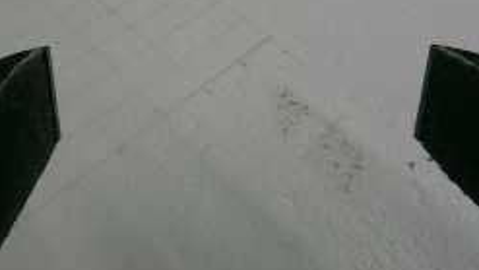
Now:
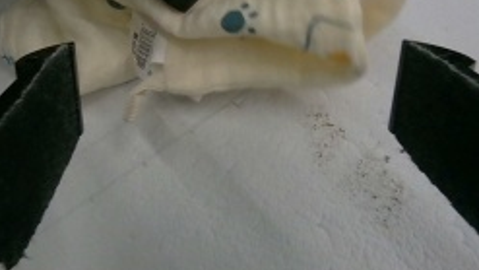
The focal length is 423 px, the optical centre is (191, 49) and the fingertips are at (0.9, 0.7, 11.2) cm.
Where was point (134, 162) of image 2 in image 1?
[111, 149]
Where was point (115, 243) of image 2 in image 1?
[93, 225]
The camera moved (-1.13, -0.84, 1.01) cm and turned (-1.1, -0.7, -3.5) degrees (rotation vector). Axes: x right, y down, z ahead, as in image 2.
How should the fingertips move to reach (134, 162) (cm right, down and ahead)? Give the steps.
Same point in image 1: (111, 149)
Lens distortion: small
With the camera's turn undone = (111, 149) rotated by (1.1, 0.7, 3.5) degrees = (111, 135)
Shift in y = 135 − 162 = -27 px
Pixels from centre = 135 − 49 = 86 px
Depth = (focal length × move down − pixels from centre × move ahead) ÷ shift = (423 × (-0.84) − 86 × 1.01) ÷ (-27) = (-355.32 − 86.86) ÷ (-27) = -442.18 ÷ (-27) = 16.4 cm
Right of the camera = (x − centre x) × depth ÷ focal length = (134 − 191) × 16.4 ÷ 423 = -2.2 cm
Down from the camera = (y − centre y) × depth ÷ focal length = (162 − 49) × 16.4 ÷ 423 = 4.4 cm
From the fingertips = (right, down, depth) − fingertips = (-2.2, 4.4, 16.4) − (0.9, 0.7, 11.2) = (-3.1, 3.7, 5.2) cm
Between the fingers? no
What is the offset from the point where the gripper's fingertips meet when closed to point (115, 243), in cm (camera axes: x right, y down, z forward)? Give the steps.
Same point in image 1: (93, 225)
Lens distortion: small
With the camera's turn undone = (93, 225) rotated by (1.1, 0.7, 3.5) degrees = (89, 209)
Shift in y = 209 − 243 = -34 px
Pixels from centre = 209 − 49 = 160 px
Depth = (focal length × move down − pixels from centre × move ahead) ÷ shift = (423 × (-0.84) − 160 × 1.01) ÷ (-34) = (-355.32 − 161.6) ÷ (-34) = -516.92 ÷ (-34) = 15.2 cm
Right of the camera = (x − centre x) × depth ÷ focal length = (115 − 191) × 15.2 ÷ 423 = -2.7 cm
Down from the camera = (y − centre y) × depth ÷ focal length = (243 − 49) × 15.2 ÷ 423 = 7.0 cm
From the fingertips = (right, down, depth) − fingertips = (-2.7, 7.0, 15.2) − (0.9, 0.7, 11.2) = (-3.6, 6.3, 4.0) cm
Between the fingers? no
